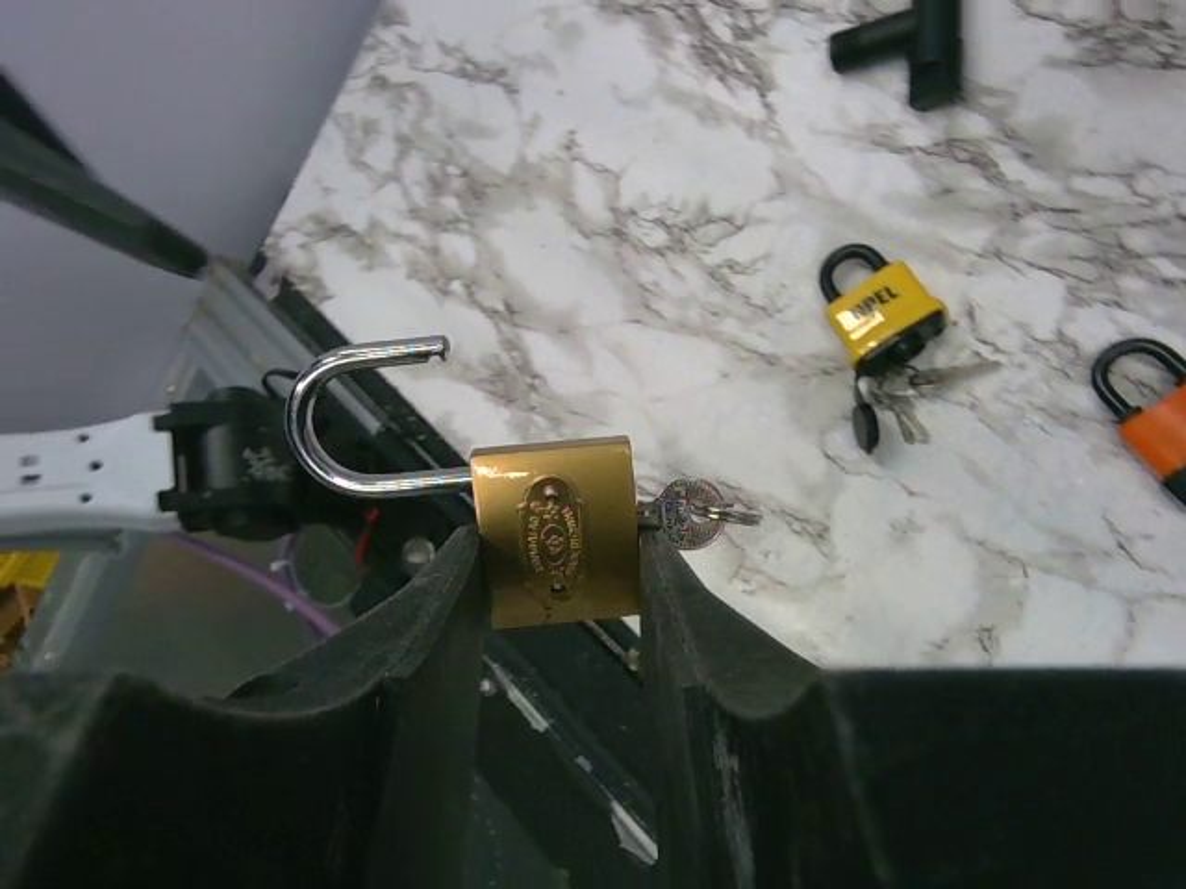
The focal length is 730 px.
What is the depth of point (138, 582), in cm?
70.1
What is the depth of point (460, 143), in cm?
53.1
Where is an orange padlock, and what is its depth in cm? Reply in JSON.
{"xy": [1151, 430], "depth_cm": 29.2}
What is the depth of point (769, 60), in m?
0.41
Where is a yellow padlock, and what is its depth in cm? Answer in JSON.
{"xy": [886, 319], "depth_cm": 33.9}
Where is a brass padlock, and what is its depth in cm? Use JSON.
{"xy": [558, 508], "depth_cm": 13.9}
